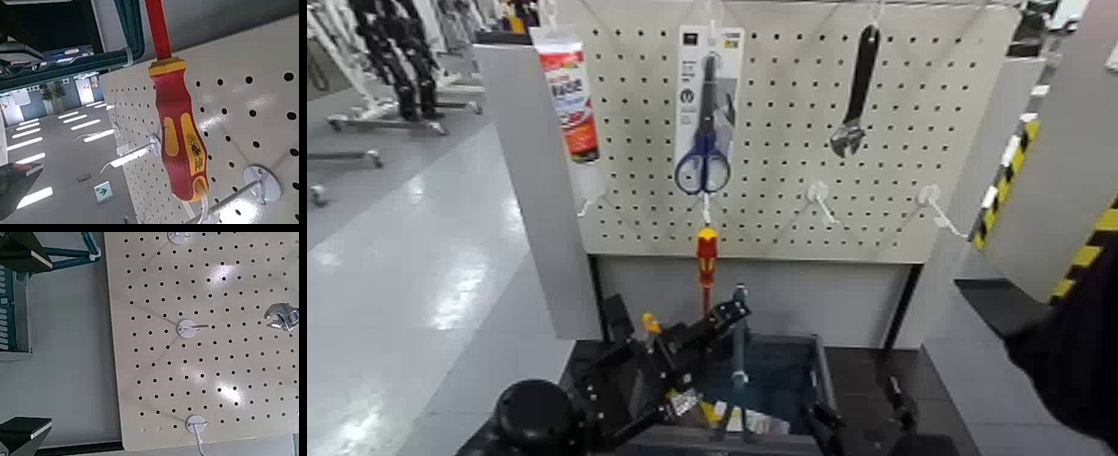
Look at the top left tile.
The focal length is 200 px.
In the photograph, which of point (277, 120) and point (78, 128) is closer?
point (277, 120)

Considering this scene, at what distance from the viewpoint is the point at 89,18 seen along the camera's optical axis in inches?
18.60

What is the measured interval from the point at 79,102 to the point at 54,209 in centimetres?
286.4

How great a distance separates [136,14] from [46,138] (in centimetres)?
450.1

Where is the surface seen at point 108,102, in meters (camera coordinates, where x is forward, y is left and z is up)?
(0.499, 0.103, 0.023)

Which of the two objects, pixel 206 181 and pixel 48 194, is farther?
pixel 48 194

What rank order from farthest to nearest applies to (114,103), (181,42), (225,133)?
(114,103) > (181,42) > (225,133)

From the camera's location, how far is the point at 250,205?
21.1 cm

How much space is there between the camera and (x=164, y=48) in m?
0.126

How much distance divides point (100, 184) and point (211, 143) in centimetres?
292.7

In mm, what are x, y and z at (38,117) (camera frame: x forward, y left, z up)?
(4630, 2662, -134)

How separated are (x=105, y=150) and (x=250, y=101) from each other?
11.885 feet

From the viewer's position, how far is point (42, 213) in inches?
102.01

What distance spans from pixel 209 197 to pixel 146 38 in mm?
251

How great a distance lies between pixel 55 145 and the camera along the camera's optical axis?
3.852m

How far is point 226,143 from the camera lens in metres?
0.214

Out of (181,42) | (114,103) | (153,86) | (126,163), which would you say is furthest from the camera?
(126,163)

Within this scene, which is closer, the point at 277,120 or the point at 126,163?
the point at 277,120

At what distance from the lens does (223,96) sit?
0.658 ft

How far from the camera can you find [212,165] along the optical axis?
24.2cm

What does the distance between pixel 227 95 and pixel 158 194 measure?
27.2 centimetres

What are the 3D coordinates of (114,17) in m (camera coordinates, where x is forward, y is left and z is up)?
(0.398, 0.069, 0.188)

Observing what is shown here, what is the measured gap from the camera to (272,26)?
150 mm
